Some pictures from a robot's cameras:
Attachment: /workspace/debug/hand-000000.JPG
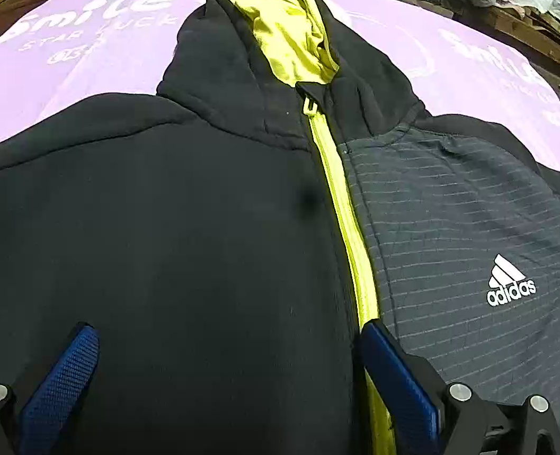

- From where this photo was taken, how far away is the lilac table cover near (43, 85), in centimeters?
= 20.1
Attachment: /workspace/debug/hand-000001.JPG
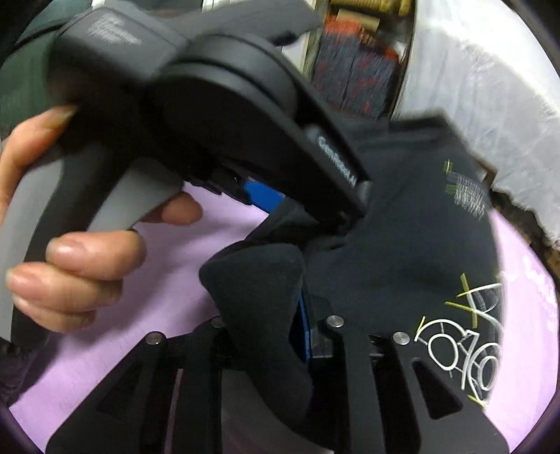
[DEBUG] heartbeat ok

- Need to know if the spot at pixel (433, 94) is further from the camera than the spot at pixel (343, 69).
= no
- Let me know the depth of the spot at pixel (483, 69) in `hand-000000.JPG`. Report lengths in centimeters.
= 34.7
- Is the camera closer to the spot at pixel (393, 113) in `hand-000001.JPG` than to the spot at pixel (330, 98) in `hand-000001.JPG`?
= yes
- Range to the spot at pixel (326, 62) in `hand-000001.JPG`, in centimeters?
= 102.5
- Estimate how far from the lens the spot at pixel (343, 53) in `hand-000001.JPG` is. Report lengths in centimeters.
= 92.8
